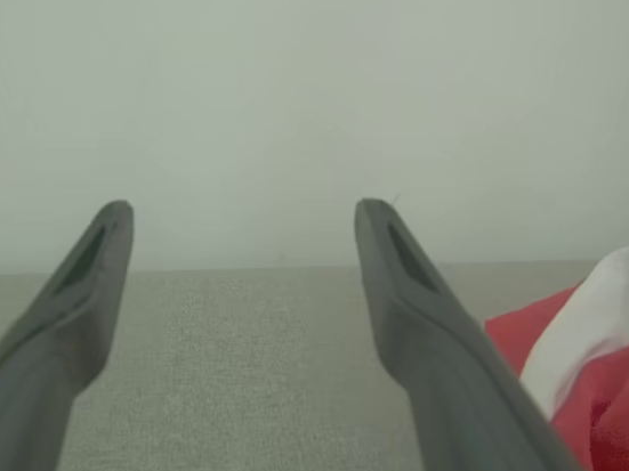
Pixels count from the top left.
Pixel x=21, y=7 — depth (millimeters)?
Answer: Somewhere near 449 millimetres.
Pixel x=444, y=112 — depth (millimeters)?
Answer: Somewhere near 597 millimetres.
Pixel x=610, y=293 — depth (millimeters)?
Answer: Somewhere near 260 millimetres.
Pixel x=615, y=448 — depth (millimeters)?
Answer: Somewhere near 217 millimetres.
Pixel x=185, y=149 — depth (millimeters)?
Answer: Somewhere near 540 millimetres.
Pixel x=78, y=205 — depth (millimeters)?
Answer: Somewhere near 533 millimetres.
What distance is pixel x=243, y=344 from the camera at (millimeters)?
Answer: Around 342 millimetres.
